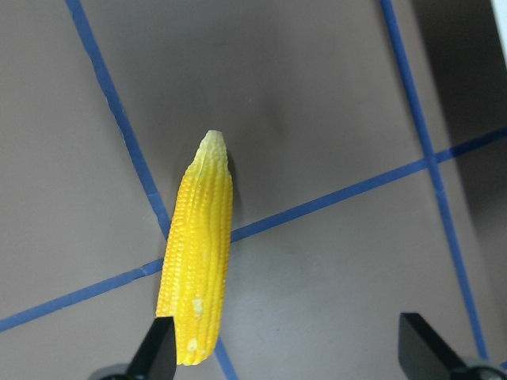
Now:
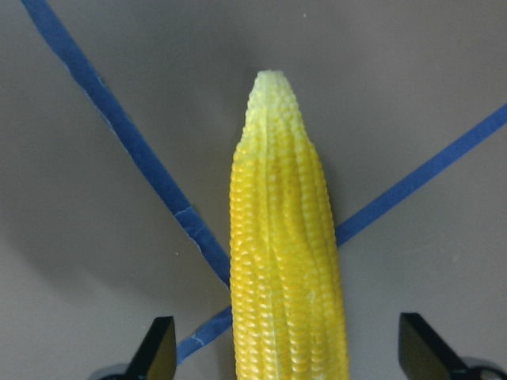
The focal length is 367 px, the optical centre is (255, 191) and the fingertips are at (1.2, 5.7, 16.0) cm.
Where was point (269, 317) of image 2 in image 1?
[180, 261]
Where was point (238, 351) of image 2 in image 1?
[161, 278]
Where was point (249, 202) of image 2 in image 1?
[185, 198]
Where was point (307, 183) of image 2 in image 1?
[217, 196]
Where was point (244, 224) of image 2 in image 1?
[179, 209]
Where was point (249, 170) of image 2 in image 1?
[189, 182]
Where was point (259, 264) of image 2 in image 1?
[181, 232]
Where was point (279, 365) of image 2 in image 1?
[179, 288]
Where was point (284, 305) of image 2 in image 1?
[188, 256]
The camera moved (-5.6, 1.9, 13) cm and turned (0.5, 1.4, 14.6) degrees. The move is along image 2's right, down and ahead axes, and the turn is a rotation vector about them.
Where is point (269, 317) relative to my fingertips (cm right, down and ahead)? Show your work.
Match in image 1: (180, 261)
Lens distortion: small
With the camera's turn undone = (180, 261) rotated by (-0.5, -1.4, -14.6) degrees = (191, 283)
Disparity in x = 191 - 269 = -78 px
Pixels from centre = 191 - 255 = -64 px
Depth = (focal length * move right - pixels from centre * move ahead) / disparity = (367 * (-5.6) - (-64) * 13) / (-78) = (-2055.2 - (-832)) / (-78) = -1223.2 / (-78) = 15.7 cm
Right of the camera = (x - centre x) * depth / focal length = (269 - 255) * 15.7 / 367 = 0.6 cm
Down from the camera = (y - centre y) * depth / focal length = (317 - 191) * 15.7 / 367 = 5.4 cm
Offset = (right, down, depth) - fingertips = (0.6, 5.4, 15.7) - (1.2, 5.7, 16.0) = (-0.6, -0.3, -0.3) cm
Is that point where the fingertips would close? yes
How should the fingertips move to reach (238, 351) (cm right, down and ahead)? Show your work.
Match in image 1: (161, 278)
Lens distortion: small
With the camera's turn undone = (161, 278) rotated by (-0.5, -1.4, -14.6) degrees = (177, 304)
Disparity in x = 177 - 238 = -61 px
Pixels from centre = 177 - 255 = -78 px
Depth = (focal length * move right - pixels from centre * move ahead) / disparity = (367 * (-5.6) - (-78) * 13) / (-61) = (-2055.2 - (-1014)) / (-61) = -1041.2 / (-61) = 17.1 cm
Right of the camera = (x - centre x) * depth / focal length = (238 - 255) * 17.1 / 367 = -0.8 cm
Down from the camera = (y - centre y) * depth / focal length = (351 - 191) * 17.1 / 367 = 7.5 cm
Offset = (right, down, depth) - fingertips = (-0.8, 7.5, 17.1) - (1.2, 5.7, 16.0) = (-2.0, 1.8, 1.1) cm
Is that point where the fingertips would close? no
